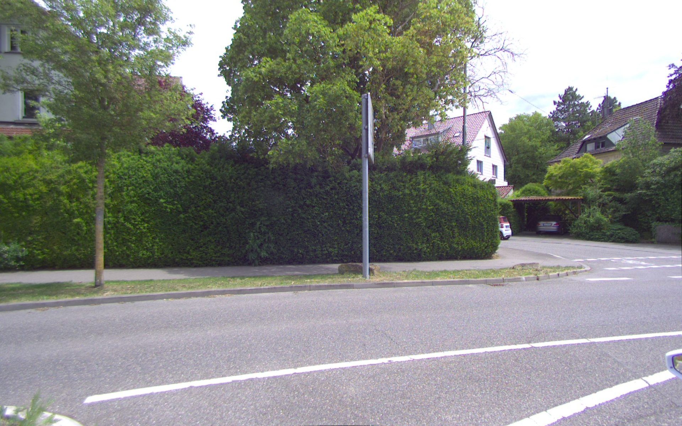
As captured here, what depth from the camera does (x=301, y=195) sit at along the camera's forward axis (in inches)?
472

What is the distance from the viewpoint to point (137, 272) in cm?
980

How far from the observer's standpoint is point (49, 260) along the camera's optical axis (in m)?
10.5

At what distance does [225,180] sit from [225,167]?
17.4 inches

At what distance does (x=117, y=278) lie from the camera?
8874mm

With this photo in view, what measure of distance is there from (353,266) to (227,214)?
4.58 m

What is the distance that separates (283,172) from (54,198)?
22.5 feet

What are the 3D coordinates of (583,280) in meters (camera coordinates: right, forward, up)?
(6.11, 8.90, -1.60)

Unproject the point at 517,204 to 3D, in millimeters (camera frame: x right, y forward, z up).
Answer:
(14316, 28833, 894)

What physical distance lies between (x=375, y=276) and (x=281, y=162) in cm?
428

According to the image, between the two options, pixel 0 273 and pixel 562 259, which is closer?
pixel 0 273

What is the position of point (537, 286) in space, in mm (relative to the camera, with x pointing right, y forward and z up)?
(4432, 7978, -1559)

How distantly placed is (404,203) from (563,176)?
19986 millimetres

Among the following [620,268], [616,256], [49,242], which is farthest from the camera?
[616,256]

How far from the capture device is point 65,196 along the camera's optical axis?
10521mm

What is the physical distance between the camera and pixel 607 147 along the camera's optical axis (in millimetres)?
29275

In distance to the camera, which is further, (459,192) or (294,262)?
(459,192)

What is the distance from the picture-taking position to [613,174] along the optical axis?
23.6 meters

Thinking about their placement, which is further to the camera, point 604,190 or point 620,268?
point 604,190

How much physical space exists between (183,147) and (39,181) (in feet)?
13.4

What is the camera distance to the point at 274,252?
11825 mm

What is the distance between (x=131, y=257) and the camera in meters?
10.9

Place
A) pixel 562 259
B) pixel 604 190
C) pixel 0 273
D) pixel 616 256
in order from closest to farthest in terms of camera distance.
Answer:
pixel 0 273, pixel 562 259, pixel 616 256, pixel 604 190
